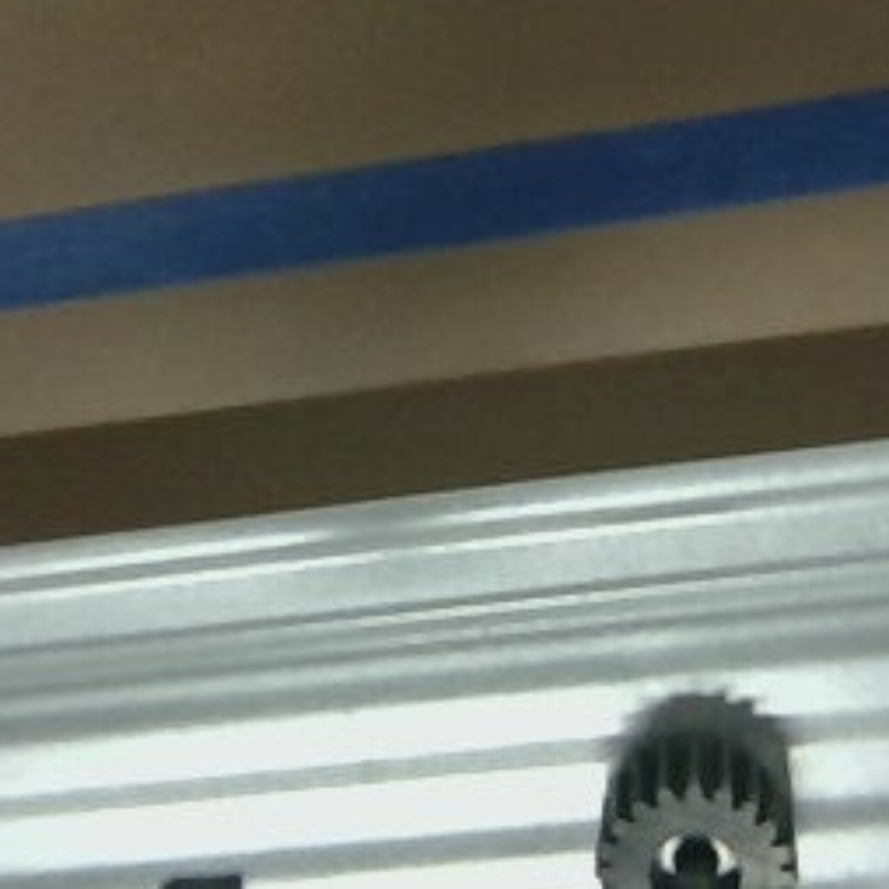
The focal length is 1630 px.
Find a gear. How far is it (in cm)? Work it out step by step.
Position in the image: (694, 834)
Endpoints: (603, 827), (792, 827)
Span in the image = 792 - 603 = 189 px
Actual span ≈ 2.1 cm
Depth = focal length * actual span / span in the image = 1630 * 2.1 / 189 = 18.1 cm
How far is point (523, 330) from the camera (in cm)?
17.7
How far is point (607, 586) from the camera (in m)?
0.179
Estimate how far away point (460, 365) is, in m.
0.178
